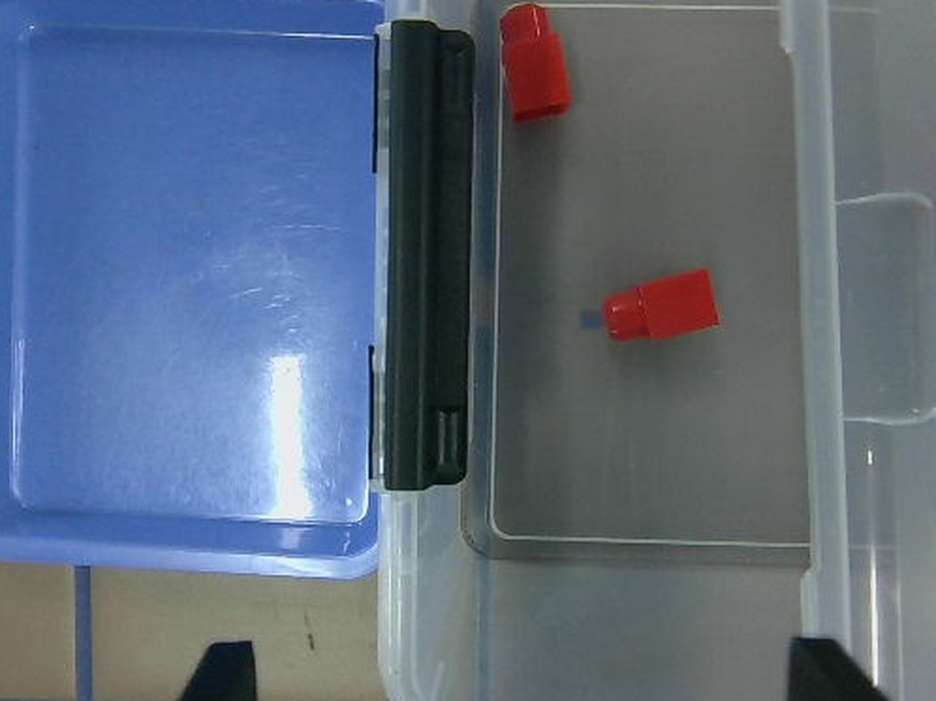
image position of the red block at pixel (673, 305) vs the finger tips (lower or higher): Higher
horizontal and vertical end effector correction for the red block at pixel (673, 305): Right: 0.102 m, then up: 0.041 m
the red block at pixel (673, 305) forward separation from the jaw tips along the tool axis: 0.310 m
